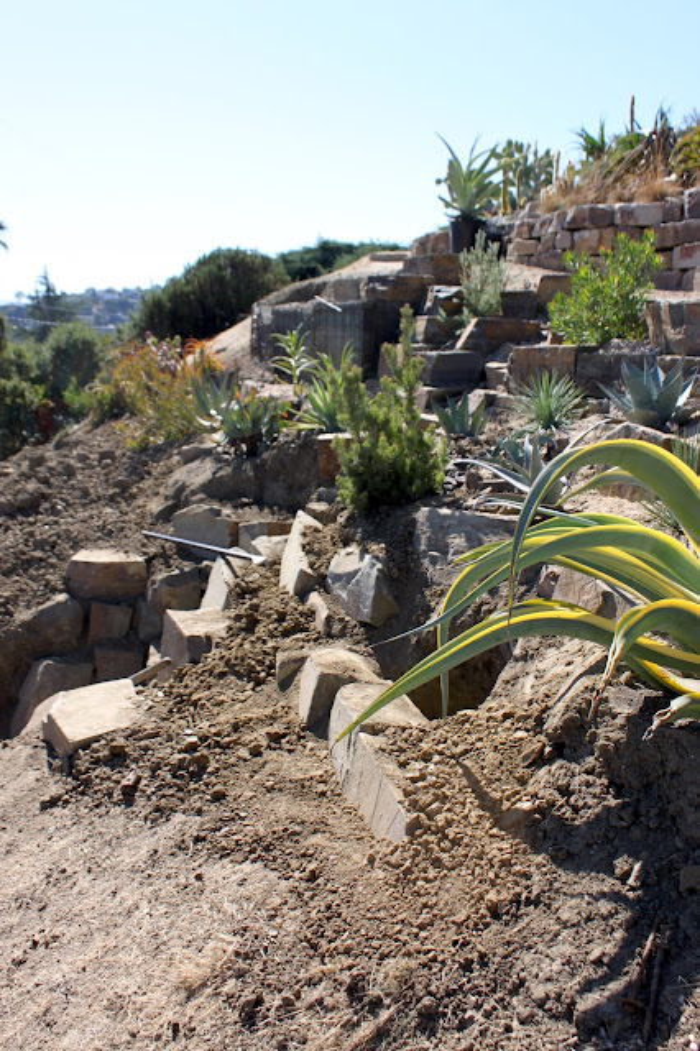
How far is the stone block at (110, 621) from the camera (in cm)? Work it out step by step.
Opposite edges: (87, 624), (131, 624)
Physical size ≈ 29.3 cm
Size in pixels = 131 - 87 = 44 px
Focal length ≈ 860 px
Distance from the camera = focal length × physical size / size in pixels = 860 × 29.3 / 44 = 572.7 cm
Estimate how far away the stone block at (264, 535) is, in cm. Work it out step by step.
Opposite edges: (238, 532), (290, 532)
Physical size ≈ 34.6 cm
Size in pixels = 290 - 238 = 52 px
Distance from the camera = focal length × physical size / size in pixels = 860 × 34.6 / 52 = 572.2 cm
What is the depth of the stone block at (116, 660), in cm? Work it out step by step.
Opposite edges: (93, 661), (144, 661)
Physical size ≈ 33.5 cm
Size in pixels = 144 - 93 = 51 px
Distance from the camera = focal length × physical size / size in pixels = 860 × 33.5 / 51 = 564.9 cm
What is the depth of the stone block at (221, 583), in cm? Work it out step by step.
Opposite edges: (229, 558), (213, 610)
Physical size ≈ 32.5 cm
Size in pixels = √((229 - 213)² + (610 - 558)²) = 54 px
Distance from the camera = focal length × physical size / size in pixels = 860 × 32.5 / 54 = 517.6 cm
